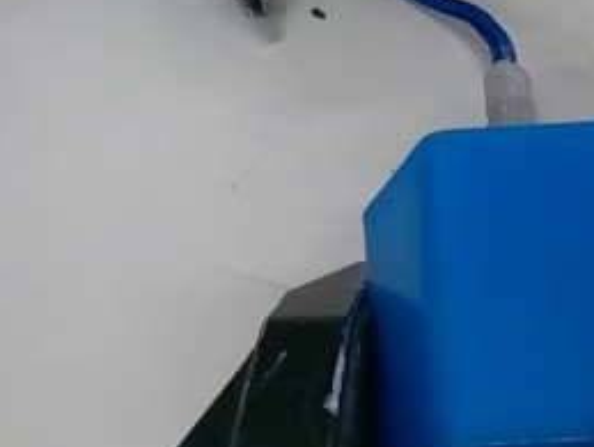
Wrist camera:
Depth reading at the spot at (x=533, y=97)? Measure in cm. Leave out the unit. 11.0
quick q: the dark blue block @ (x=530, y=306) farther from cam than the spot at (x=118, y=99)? No
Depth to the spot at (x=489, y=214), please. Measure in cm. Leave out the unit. 7.8
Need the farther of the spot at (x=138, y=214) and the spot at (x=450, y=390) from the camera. spot at (x=138, y=214)
